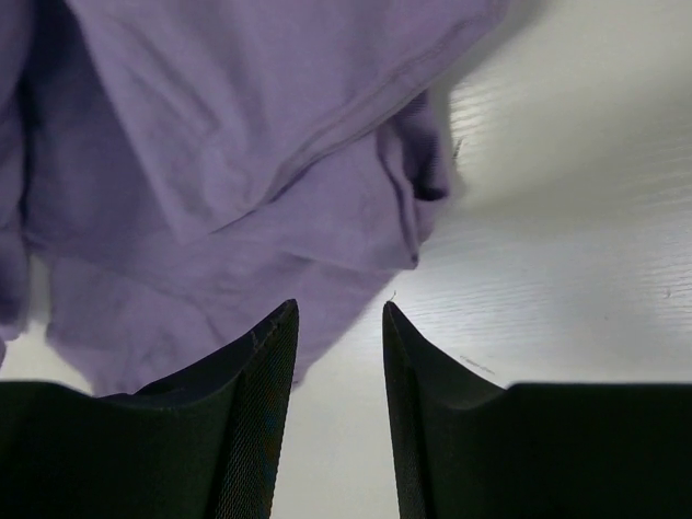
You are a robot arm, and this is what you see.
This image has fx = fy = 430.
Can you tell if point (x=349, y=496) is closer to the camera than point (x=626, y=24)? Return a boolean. false
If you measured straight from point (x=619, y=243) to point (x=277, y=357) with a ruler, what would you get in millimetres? 129
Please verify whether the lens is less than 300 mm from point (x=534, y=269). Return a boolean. true
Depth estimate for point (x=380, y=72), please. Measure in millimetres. 137
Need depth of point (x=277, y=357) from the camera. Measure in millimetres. 116
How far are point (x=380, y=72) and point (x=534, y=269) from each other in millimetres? 97
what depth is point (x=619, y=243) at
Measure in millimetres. 154
